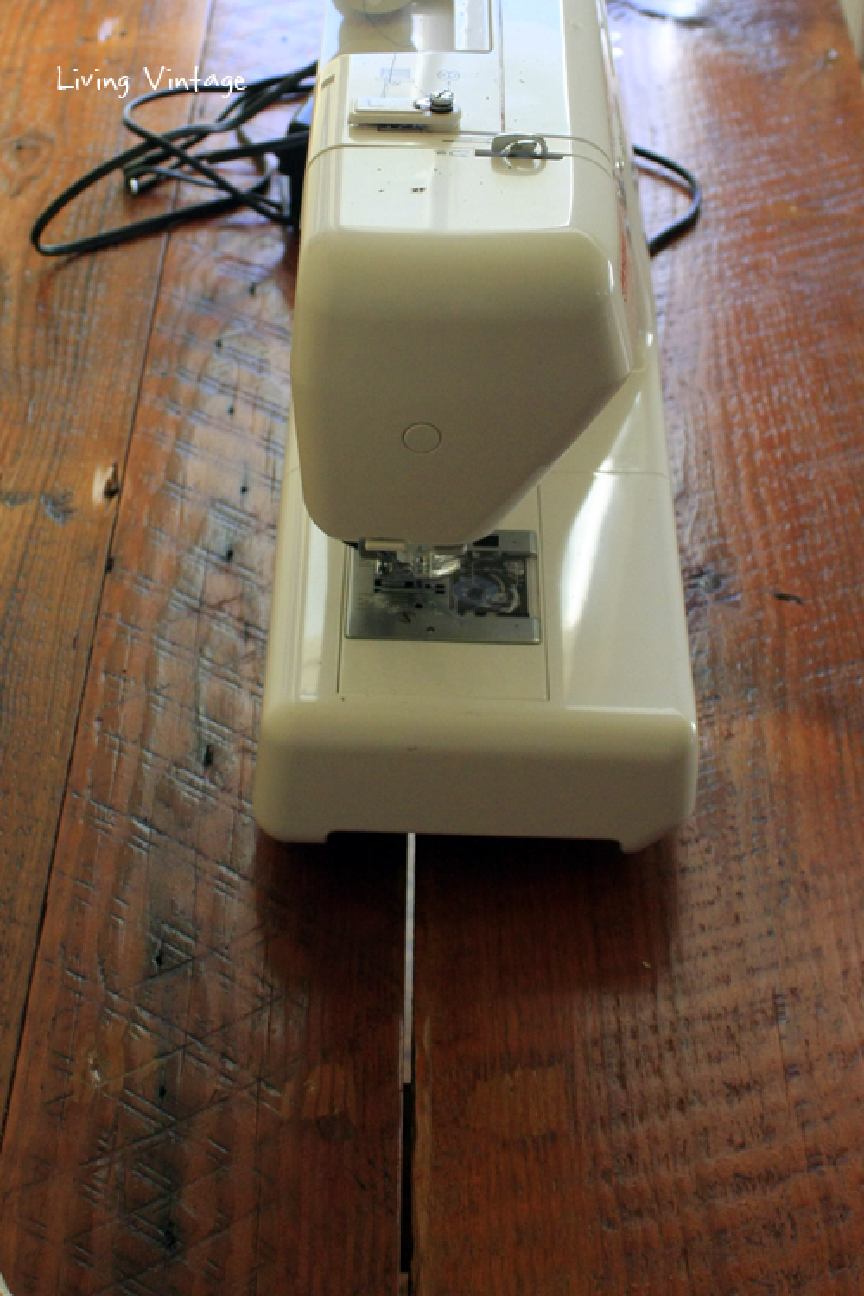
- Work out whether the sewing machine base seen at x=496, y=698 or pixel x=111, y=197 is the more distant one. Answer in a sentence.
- Of the sewing machine base seen at x=496, y=698 and pixel x=111, y=197, the one sitting further away is pixel x=111, y=197.
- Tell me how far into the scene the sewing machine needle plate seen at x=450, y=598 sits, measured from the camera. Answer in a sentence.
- The scene depth at the sewing machine needle plate seen at x=450, y=598 is 30.5 in.
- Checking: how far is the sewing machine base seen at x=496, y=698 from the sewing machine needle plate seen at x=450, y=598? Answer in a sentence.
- Taking depth into account, the sewing machine base seen at x=496, y=698 and the sewing machine needle plate seen at x=450, y=598 are 2.0 in apart.
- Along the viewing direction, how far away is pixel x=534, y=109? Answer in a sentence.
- Measured from the camera, pixel x=534, y=109 is 26.6 in away.
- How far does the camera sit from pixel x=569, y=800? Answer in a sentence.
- The picture puts pixel x=569, y=800 at a depth of 30.3 in.
